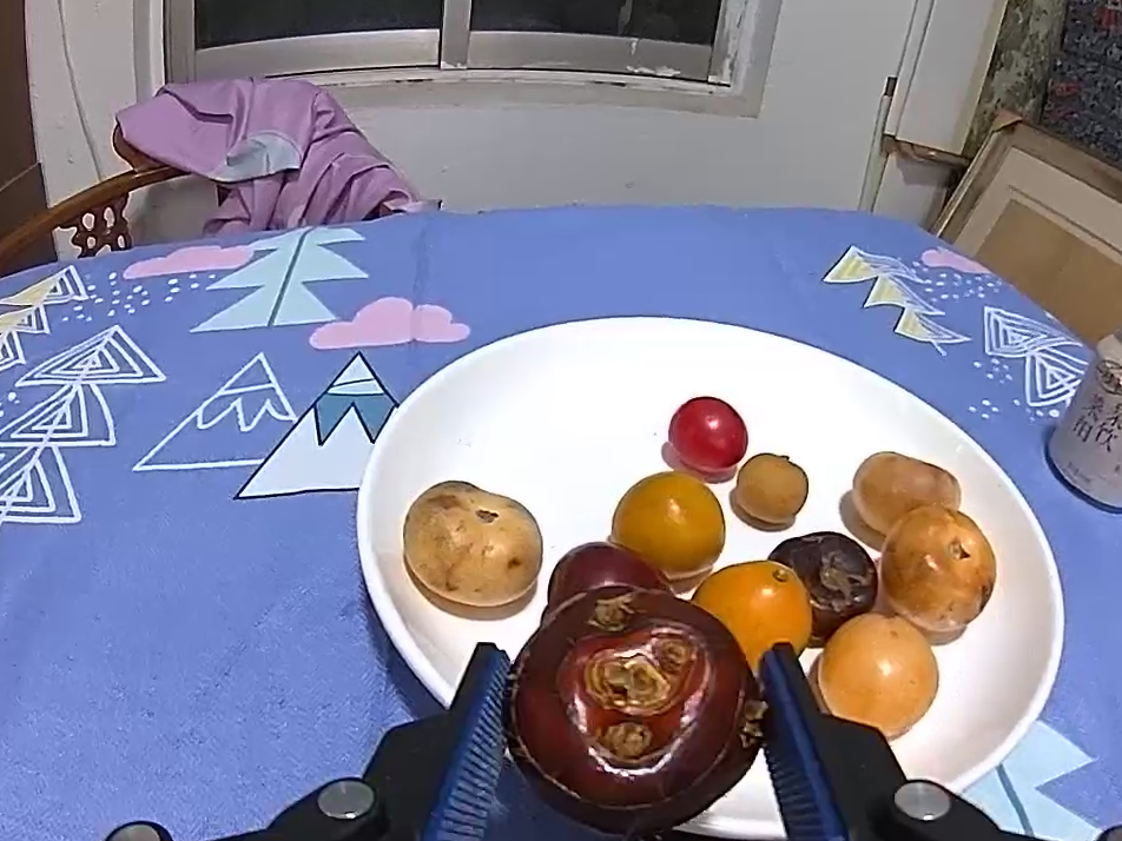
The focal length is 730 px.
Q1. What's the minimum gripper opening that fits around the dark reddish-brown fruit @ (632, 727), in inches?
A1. Just about 1.5 in.

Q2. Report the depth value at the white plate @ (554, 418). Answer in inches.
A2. I'd estimate 12.2 in.

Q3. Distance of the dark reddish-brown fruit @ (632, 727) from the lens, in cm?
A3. Roughly 9.9 cm from the viewpoint.

